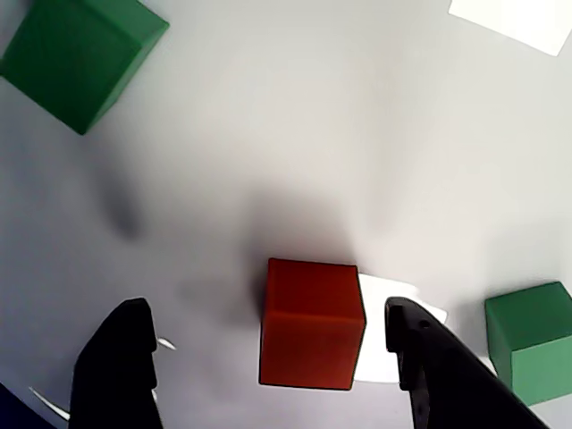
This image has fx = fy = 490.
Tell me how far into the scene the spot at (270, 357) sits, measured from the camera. 10.4 cm
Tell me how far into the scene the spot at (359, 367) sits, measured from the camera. 13.2 cm
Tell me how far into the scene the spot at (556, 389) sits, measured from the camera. 11.0 cm
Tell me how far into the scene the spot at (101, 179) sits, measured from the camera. 10.4 cm
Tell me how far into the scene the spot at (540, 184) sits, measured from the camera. 10.8 cm
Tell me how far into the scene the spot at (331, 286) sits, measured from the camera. 11.0 cm
